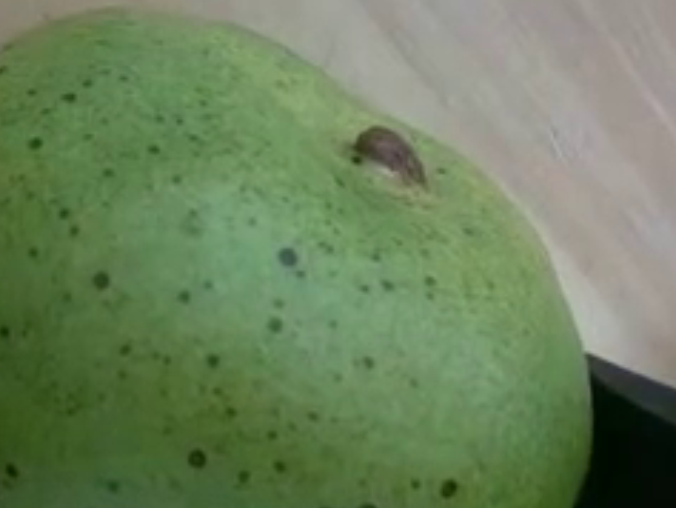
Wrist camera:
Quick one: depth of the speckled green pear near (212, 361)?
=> 0.076 metres
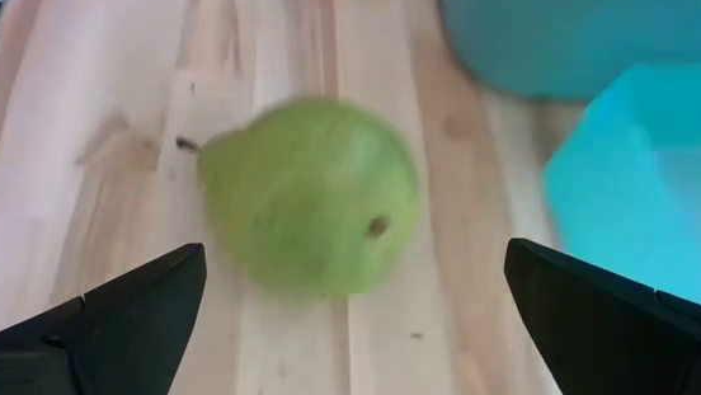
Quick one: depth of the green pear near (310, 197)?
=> 0.143 metres
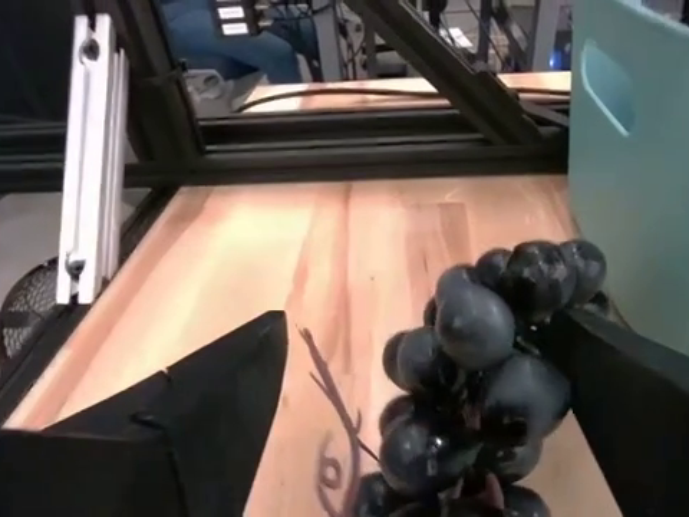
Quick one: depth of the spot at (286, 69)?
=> 1.429 metres
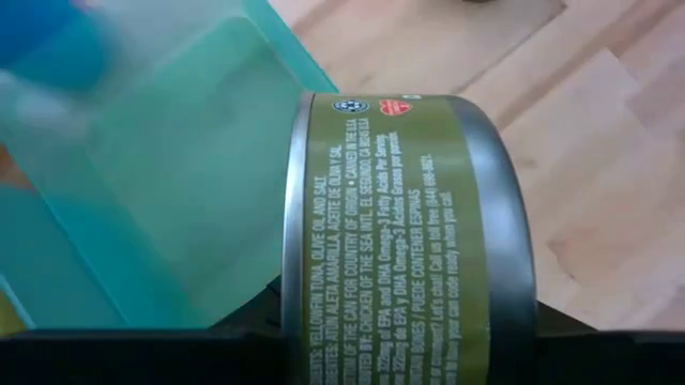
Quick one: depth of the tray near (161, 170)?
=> 0.277 metres
